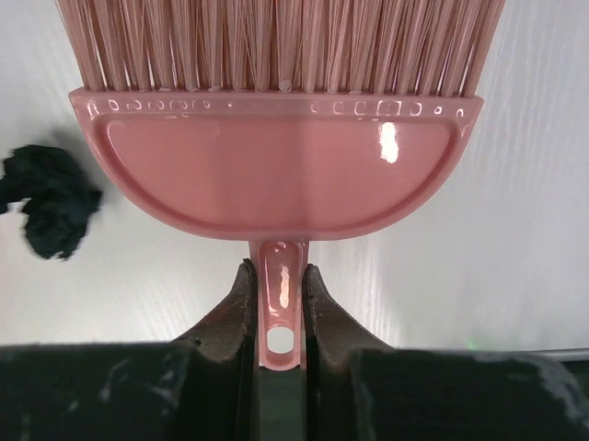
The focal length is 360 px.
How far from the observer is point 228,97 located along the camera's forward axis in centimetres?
10.1

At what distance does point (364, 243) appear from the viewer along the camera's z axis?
0.217 metres

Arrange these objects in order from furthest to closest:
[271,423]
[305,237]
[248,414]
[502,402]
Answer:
[271,423], [305,237], [248,414], [502,402]

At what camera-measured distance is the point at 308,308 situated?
100 millimetres

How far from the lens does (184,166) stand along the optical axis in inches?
4.53

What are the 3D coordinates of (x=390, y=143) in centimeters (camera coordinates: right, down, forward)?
(3.0, -2.5, 11.1)

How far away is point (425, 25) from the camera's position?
3.70 inches

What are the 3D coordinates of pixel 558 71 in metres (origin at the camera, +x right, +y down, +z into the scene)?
(0.123, -0.071, 0.166)

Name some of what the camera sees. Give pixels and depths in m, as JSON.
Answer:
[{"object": "brush", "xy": [276, 175], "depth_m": 0.117}]

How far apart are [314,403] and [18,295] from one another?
0.828ft

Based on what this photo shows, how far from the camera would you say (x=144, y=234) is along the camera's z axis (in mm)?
213

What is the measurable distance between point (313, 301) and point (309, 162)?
43 millimetres

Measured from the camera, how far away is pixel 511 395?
3.3 cm

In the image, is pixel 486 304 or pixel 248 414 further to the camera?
pixel 486 304

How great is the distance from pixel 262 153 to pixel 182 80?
0.101ft

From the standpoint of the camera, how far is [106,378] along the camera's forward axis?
32mm

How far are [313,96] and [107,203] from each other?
0.151 meters

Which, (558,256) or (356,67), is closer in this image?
(356,67)
